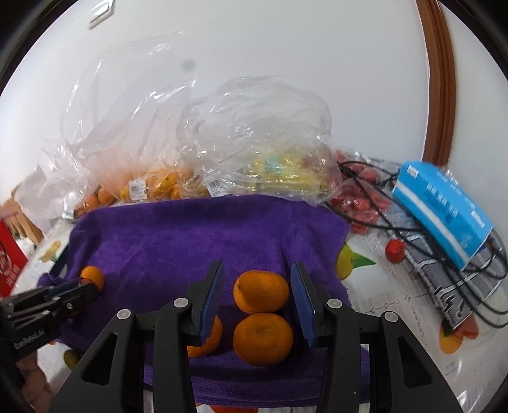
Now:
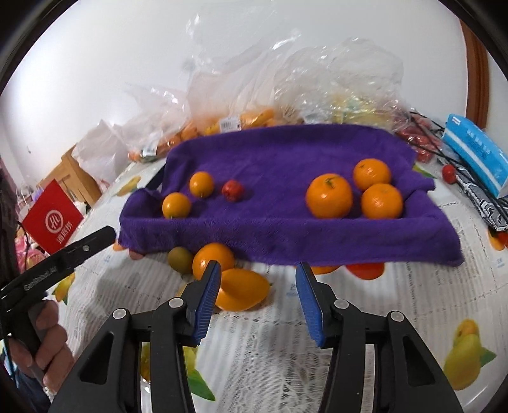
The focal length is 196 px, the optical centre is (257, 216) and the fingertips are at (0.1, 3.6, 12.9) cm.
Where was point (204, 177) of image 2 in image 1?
[92, 271]
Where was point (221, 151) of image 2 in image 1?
[121, 228]
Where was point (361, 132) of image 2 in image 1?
[275, 204]
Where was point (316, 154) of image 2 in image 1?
[213, 240]
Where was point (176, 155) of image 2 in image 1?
[79, 231]
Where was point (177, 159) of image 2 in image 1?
[79, 236]
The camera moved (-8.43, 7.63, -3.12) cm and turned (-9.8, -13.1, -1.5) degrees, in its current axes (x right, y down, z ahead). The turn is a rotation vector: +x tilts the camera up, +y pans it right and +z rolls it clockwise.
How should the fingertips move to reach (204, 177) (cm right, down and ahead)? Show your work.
Match in image 1: (92, 271)
Lens distortion: too large to triangulate
Depth ≈ 22.7 cm
Right of the camera ≈ -6.4 cm
Down from the camera ≈ -4.6 cm
From the fingertips = (right, down, depth) - fingertips = (-6.4, -4.6, 22.7) - (0.1, 3.6, 12.9) = (-6.5, -8.2, 9.8) cm
Between the fingers? no
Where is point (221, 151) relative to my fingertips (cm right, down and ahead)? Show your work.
Match in image 1: (121, 228)
Lens distortion: too large to triangulate
Depth ≈ 31.6 cm
Right of the camera ≈ -6.2 cm
Down from the camera ≈ -11.0 cm
From the fingertips = (right, down, depth) - fingertips = (-6.2, -11.0, 31.6) - (0.1, 3.6, 12.9) = (-6.3, -14.6, 18.7) cm
Between the fingers? no
